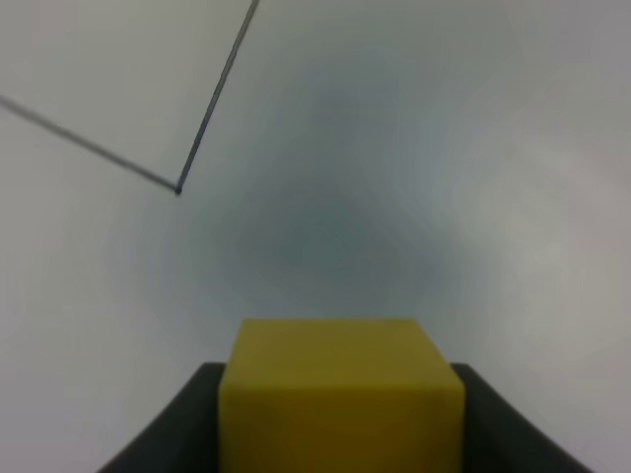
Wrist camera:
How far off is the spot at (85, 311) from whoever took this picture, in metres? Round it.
About 0.31 metres.
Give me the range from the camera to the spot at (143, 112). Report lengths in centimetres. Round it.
It's 30 centimetres away.
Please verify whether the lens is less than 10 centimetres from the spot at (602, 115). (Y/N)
N
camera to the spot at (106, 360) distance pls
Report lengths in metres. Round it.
Depth: 0.31 metres.
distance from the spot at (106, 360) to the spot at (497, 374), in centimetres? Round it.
Best guess: 20 centimetres.
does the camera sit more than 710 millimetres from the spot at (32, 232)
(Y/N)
N
